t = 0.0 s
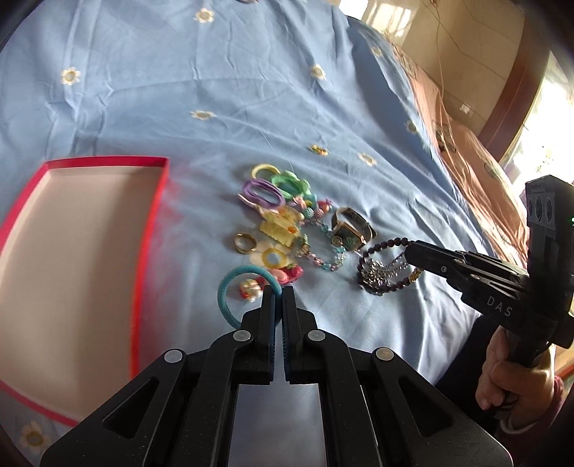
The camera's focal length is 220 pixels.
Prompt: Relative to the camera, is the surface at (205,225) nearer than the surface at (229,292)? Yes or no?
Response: No

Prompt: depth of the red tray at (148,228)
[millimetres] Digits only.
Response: 172

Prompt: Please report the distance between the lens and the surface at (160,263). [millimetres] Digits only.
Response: 179

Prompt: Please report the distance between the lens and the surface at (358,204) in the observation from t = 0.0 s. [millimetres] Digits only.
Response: 297

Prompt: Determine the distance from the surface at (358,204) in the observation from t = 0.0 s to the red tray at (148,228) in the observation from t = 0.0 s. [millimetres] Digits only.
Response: 263

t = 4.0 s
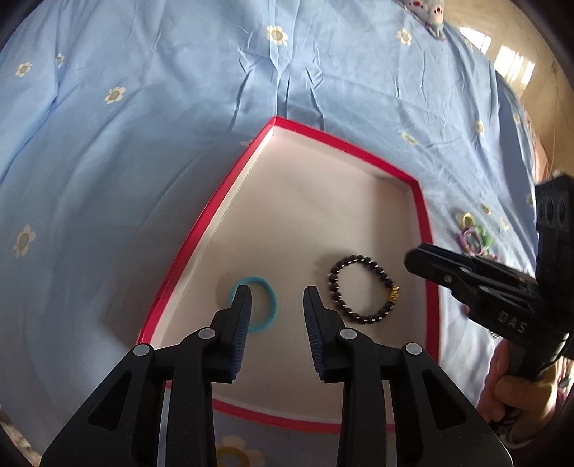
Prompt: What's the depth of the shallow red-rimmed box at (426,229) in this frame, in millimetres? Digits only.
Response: 207

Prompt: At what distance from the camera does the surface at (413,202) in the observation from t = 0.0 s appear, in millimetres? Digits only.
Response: 348

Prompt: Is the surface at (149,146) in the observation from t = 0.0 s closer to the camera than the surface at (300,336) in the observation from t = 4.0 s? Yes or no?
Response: No

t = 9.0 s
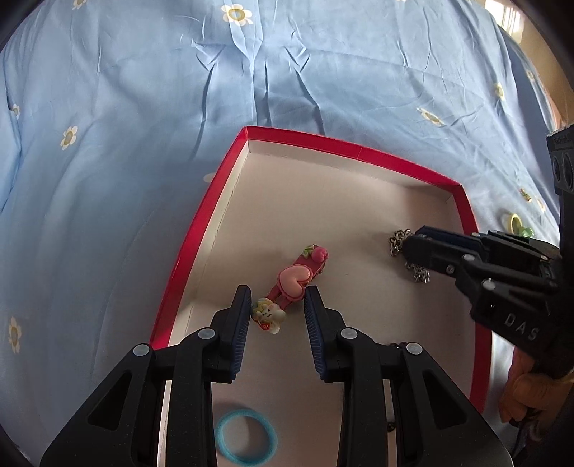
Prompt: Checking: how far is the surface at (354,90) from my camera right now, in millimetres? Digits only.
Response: 249

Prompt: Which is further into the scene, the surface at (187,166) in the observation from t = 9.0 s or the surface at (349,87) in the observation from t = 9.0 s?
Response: surface at (349,87) in the observation from t = 9.0 s

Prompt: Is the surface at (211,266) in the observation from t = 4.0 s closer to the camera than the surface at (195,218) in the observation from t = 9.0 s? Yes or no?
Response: No

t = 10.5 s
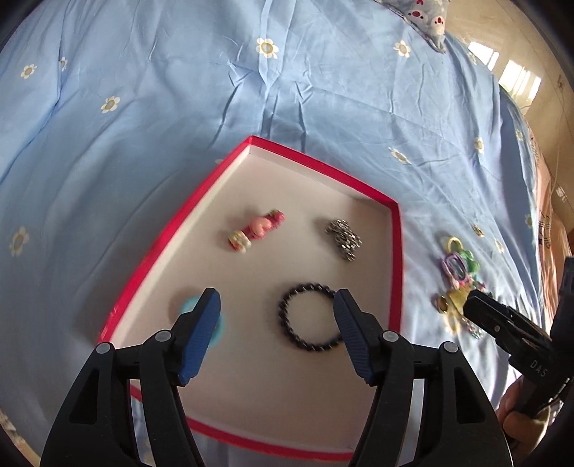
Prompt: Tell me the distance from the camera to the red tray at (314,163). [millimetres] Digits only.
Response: 261

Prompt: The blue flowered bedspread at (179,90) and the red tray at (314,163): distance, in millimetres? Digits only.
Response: 297

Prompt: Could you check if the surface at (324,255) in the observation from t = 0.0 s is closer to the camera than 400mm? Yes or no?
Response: Yes

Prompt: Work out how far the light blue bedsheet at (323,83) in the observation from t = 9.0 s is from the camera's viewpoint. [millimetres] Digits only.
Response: 252

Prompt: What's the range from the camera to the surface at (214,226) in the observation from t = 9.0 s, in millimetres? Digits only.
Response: 141

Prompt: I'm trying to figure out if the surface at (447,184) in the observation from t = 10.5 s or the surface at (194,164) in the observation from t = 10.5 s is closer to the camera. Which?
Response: surface at (194,164) in the observation from t = 10.5 s

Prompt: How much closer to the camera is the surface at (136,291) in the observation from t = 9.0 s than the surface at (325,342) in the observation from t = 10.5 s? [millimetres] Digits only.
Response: 46

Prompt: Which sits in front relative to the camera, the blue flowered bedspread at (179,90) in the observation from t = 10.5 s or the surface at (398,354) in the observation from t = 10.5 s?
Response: surface at (398,354) in the observation from t = 10.5 s

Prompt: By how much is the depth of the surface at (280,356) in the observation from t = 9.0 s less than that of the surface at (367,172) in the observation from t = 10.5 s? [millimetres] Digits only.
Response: 182

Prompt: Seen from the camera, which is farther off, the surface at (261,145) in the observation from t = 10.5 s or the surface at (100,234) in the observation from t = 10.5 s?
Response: surface at (261,145) in the observation from t = 10.5 s

